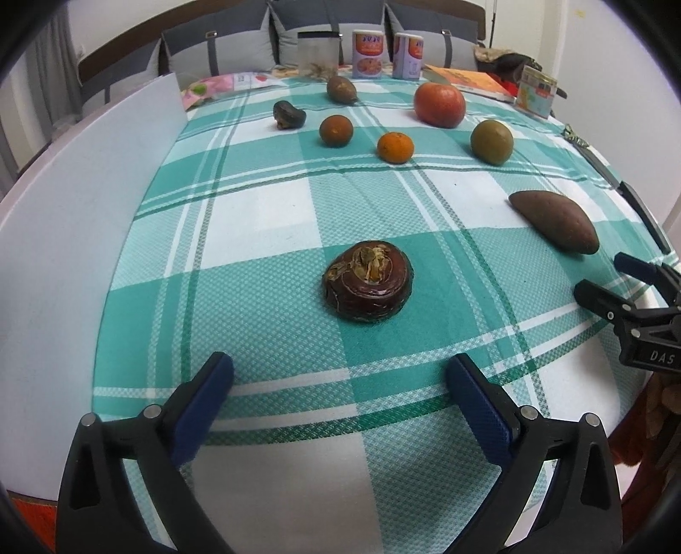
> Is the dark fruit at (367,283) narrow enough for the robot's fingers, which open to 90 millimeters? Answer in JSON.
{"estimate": true}
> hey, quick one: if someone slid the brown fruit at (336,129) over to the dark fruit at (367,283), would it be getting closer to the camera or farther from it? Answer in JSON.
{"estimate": "closer"}
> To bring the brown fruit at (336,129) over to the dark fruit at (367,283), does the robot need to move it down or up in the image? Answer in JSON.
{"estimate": "down"}
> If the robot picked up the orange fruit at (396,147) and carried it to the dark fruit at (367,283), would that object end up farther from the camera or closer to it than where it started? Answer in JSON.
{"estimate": "closer"}
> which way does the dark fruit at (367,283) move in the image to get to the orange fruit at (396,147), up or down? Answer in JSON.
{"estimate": "up"}
